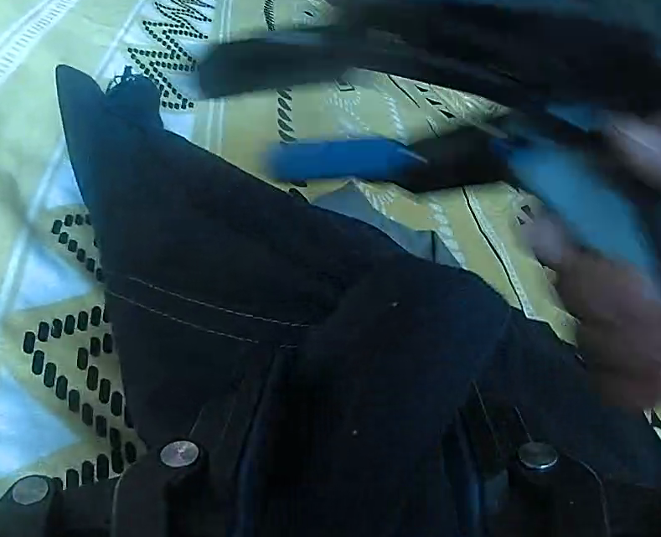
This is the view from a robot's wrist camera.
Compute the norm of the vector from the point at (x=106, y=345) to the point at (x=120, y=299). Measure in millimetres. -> about 25 millimetres
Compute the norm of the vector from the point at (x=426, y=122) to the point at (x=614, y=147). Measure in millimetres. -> about 675 millimetres
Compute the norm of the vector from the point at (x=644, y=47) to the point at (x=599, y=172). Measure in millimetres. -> about 39 millimetres
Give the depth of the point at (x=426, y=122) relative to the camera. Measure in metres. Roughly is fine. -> about 0.77 metres
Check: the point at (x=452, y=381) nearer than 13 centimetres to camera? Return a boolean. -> true
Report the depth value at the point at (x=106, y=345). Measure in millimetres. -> about 203 millimetres
